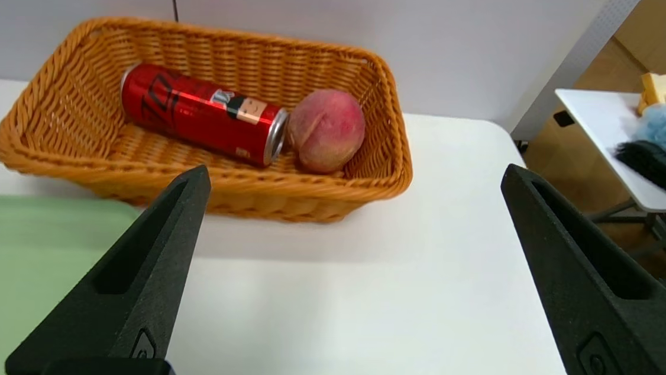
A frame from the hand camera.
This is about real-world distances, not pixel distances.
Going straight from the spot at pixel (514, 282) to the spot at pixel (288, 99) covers 11.5 inches.
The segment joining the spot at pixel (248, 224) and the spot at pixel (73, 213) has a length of 5.9 inches.
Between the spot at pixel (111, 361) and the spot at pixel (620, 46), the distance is 142.9 inches.
